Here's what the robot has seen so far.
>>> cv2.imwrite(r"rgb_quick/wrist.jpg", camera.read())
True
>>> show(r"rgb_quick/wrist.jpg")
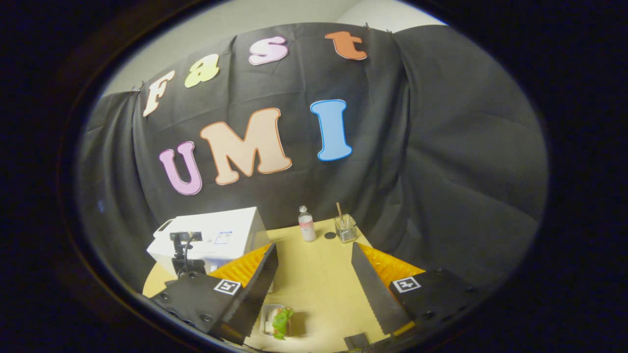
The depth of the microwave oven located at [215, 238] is 368 millimetres.
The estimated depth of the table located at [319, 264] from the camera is 510 millimetres.
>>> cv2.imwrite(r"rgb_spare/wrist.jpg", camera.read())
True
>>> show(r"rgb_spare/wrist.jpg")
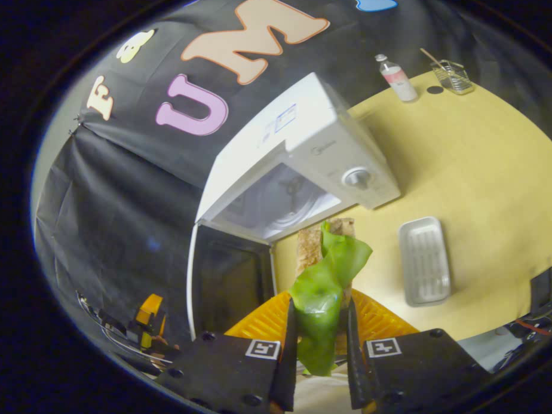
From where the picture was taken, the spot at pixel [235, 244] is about 491 millimetres away.
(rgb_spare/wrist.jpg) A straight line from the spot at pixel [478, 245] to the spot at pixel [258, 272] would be 507 millimetres long.
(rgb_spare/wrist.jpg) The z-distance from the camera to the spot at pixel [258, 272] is 492 millimetres.
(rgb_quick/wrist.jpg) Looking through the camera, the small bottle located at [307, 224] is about 621 millimetres away.
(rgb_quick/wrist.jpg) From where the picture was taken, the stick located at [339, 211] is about 676 millimetres away.
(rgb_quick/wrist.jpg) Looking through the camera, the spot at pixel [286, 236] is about 705 millimetres away.
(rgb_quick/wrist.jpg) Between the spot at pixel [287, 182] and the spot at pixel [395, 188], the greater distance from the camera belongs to the spot at pixel [395, 188].
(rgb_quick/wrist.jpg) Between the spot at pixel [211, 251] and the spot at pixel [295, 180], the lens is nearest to the spot at pixel [211, 251].
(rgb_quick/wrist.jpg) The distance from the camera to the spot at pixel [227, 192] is 662 millimetres.
